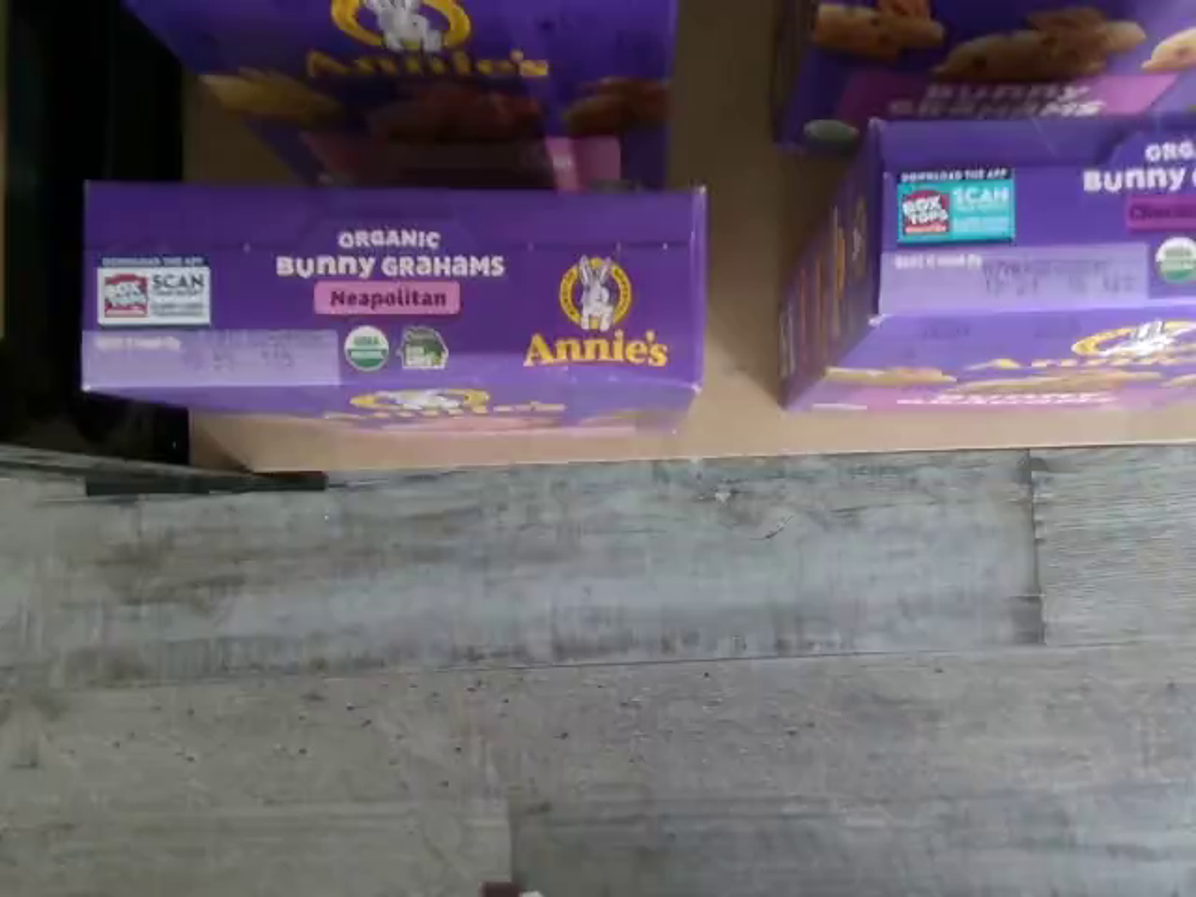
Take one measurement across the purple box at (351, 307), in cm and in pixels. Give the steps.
Actual span: about 13.5 cm
Endpoints: (85, 304), (703, 313)
Span in pixels = sqrt((703 - 85)^2 + (313 - 304)^2) = 618 px
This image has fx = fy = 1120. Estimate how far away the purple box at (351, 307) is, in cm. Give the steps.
Distance from the camera = focal length * actual span / span in pixels = 1120 * 13.5 / 618 = 24.5 cm
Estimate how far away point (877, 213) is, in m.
0.245
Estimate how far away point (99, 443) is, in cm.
39.5
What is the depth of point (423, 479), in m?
0.521
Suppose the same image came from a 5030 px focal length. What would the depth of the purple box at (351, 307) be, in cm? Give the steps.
Distance from the camera = focal length * actual span / span in pixels = 5030 * 13.5 / 618 = 109.9 cm
